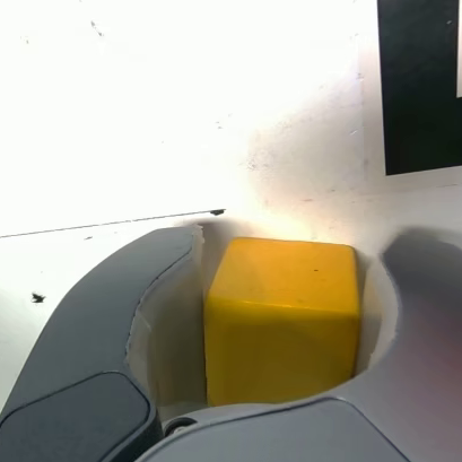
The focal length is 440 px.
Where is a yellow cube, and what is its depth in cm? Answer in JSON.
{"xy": [282, 302], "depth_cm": 11.5}
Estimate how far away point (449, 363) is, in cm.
6.8
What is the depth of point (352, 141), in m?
0.126
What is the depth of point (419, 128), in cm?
12.0
